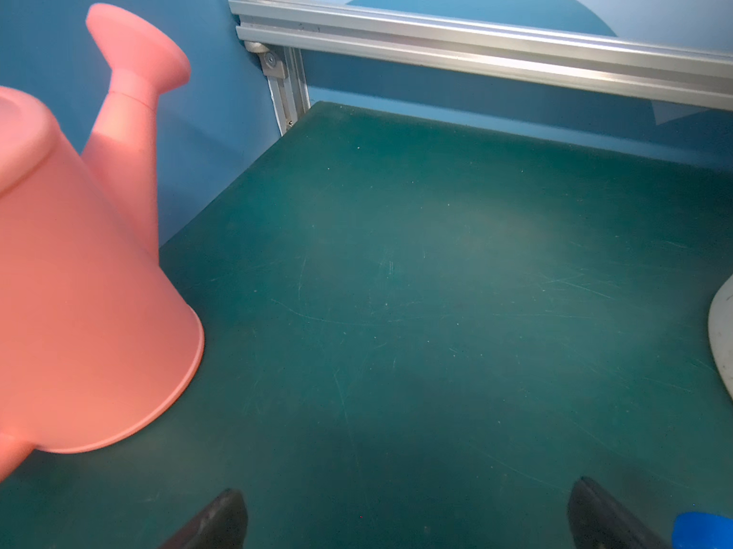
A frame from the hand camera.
If I wanted my jaws lined up with the pink watering can, how far would I slide sideways? Report lengths in metres. Left by 0.121 m.
How far does the hand have to reach forward to get level with the pink watering can? Report lengths in metres. Roughly 0.045 m.
